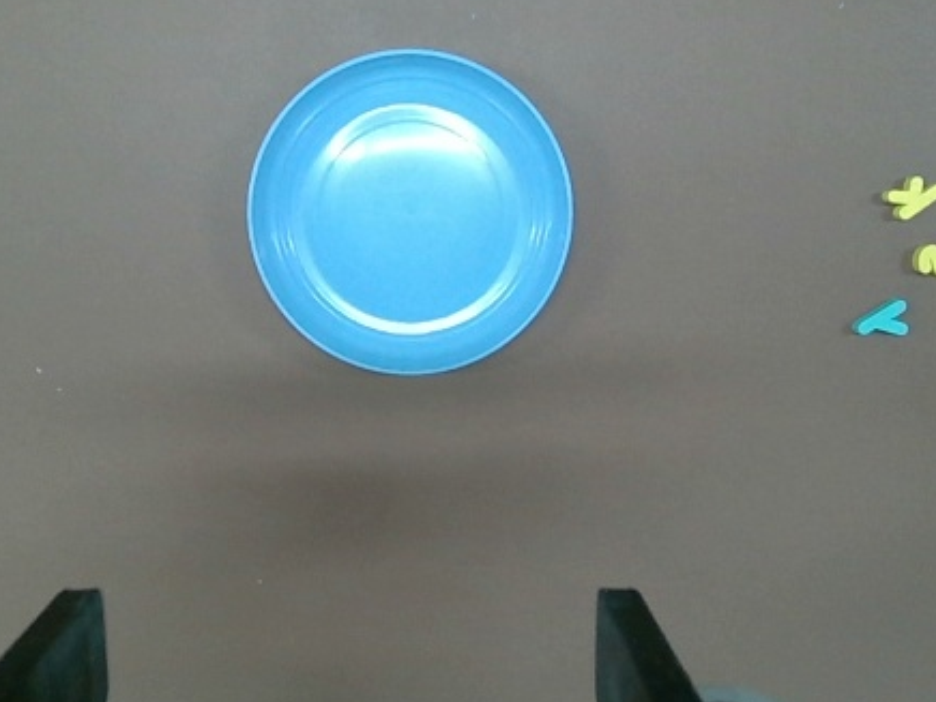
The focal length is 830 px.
Which horizontal and vertical shift centers the end effector on the blue plate at pixel x=411, y=185?
=> 1.3 centimeters right, 9.7 centimeters up
How far in front of the end effector tip, along its axis, is the blue plate at pixel x=411, y=185?
=> about 36.6 centimeters
